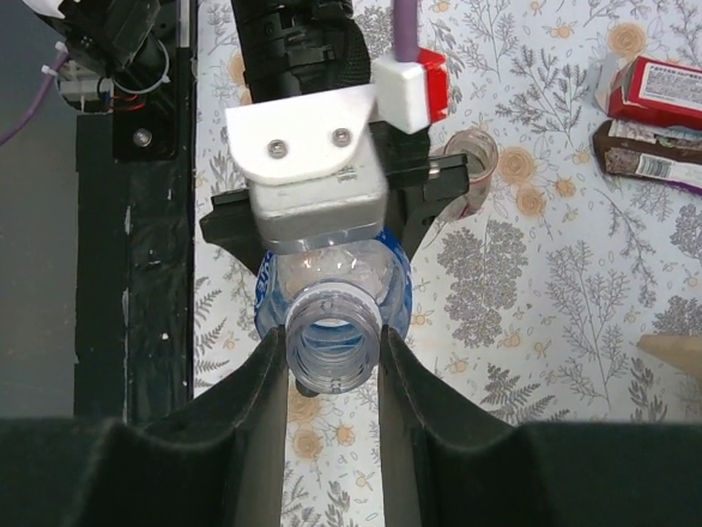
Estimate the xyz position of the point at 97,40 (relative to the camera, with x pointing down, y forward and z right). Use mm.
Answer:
(-186, 389, -211)

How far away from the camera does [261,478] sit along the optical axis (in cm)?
7.5

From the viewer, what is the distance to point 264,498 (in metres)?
0.078

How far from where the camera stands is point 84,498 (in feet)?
0.099

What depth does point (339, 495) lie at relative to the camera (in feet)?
1.489

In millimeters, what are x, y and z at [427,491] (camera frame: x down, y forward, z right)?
(28, 57, 9)

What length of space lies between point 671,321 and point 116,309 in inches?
22.18

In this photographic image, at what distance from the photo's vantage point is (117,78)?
48.2cm

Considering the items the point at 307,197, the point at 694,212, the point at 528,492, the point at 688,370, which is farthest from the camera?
the point at 694,212

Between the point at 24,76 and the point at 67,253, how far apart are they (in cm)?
21.1

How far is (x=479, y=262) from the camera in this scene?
1.576ft

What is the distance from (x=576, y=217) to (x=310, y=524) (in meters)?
0.407

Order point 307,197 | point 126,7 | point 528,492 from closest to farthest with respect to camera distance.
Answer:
point 528,492 → point 307,197 → point 126,7

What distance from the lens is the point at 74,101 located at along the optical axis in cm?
51.1

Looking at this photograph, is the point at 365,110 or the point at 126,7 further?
the point at 126,7

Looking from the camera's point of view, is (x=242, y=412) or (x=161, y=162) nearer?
(x=242, y=412)

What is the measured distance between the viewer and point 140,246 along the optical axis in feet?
1.614

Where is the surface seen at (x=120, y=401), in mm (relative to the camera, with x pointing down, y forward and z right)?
(142, 470, -236)

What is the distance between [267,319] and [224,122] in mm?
390

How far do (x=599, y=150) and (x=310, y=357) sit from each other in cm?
45.7

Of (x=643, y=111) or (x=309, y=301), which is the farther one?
(x=643, y=111)

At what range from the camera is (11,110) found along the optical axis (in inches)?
20.29

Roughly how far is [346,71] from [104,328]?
40.0 centimetres
